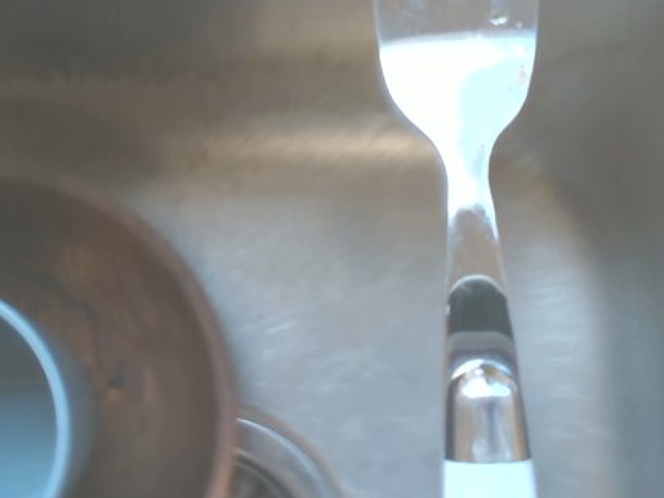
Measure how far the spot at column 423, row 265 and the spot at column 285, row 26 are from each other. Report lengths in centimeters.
11.1 cm

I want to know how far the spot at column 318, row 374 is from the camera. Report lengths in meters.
0.377 m

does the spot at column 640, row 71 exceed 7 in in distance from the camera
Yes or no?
yes

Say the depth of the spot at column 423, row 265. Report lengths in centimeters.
38.4 cm

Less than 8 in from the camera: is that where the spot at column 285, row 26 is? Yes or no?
no

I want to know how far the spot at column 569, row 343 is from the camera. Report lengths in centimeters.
37.0 cm

